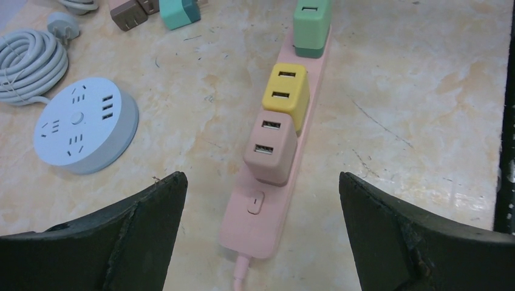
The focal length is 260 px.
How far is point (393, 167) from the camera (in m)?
0.22
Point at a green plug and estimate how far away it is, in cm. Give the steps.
Position in the image: (179, 11)
Edge pixels: (160, 14), (200, 14)
Apparent size = 200 - 160 = 40 px
Physical size ~ 4.8 cm
Depth = focal length * physical size / apparent size = 260 * 4.8 / 40 = 31.2 cm
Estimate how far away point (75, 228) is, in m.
0.07
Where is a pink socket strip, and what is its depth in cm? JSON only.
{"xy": [251, 230], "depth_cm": 19.5}
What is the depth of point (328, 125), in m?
0.25
